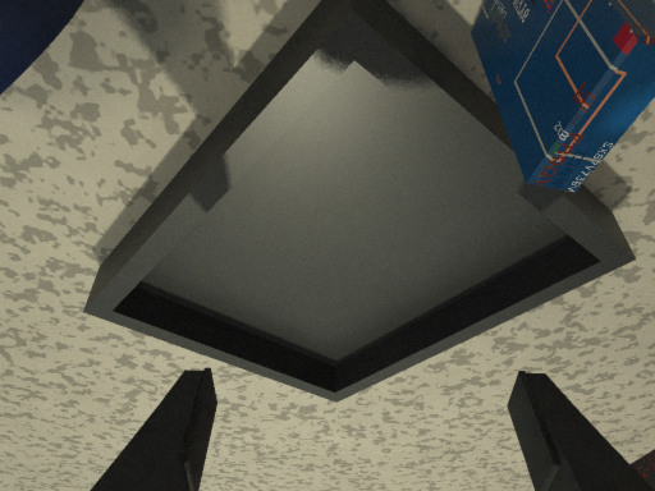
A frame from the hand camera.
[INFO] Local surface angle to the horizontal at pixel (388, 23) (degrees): 90
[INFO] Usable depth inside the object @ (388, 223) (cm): 1.4
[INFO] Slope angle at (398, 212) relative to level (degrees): 0
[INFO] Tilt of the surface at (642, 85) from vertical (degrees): 90
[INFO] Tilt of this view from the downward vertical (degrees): 50
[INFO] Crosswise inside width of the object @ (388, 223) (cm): 11.3
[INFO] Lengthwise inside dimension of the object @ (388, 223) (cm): 13.6
